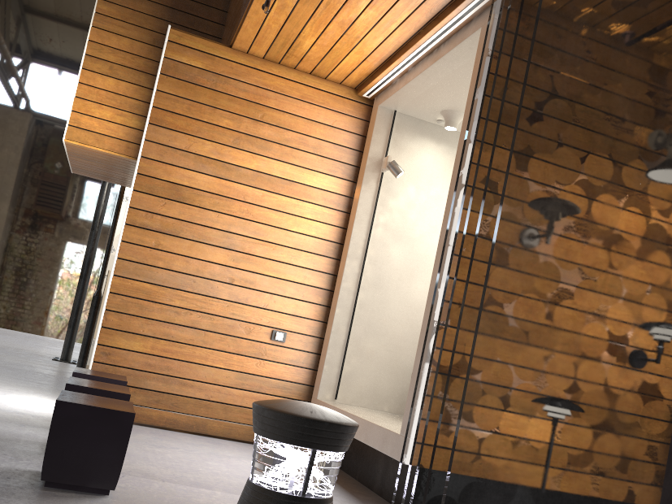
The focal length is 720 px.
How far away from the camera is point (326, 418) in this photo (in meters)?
1.66

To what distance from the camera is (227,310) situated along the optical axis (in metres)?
5.71

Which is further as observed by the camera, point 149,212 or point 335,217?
point 335,217

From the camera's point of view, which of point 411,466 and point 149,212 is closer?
point 411,466

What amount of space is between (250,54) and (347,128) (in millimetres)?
975

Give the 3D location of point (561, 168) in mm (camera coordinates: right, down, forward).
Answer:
(452, -166, 1458)

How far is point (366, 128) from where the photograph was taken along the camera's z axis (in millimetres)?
6182

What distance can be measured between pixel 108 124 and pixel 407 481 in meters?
5.89

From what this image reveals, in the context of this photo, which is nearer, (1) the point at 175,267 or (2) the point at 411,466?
(2) the point at 411,466

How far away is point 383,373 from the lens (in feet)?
19.3

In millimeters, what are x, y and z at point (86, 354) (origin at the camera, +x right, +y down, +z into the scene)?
(-2975, 1225, 8514)

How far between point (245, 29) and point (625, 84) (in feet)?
14.3

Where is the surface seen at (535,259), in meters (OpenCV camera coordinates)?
(0.40, 0.02, 1.43)

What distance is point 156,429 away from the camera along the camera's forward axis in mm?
5432

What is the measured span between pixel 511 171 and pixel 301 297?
455 centimetres

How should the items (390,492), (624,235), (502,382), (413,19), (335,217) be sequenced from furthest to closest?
(335,217), (413,19), (390,492), (624,235), (502,382)

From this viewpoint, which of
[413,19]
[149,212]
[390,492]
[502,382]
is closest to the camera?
[502,382]

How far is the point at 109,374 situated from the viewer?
16.1 ft

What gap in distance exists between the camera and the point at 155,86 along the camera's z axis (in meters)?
5.68

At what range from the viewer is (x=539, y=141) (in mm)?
1447

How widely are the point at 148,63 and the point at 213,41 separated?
4.11 ft

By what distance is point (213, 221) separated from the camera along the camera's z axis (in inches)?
226

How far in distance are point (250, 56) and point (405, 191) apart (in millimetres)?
1657
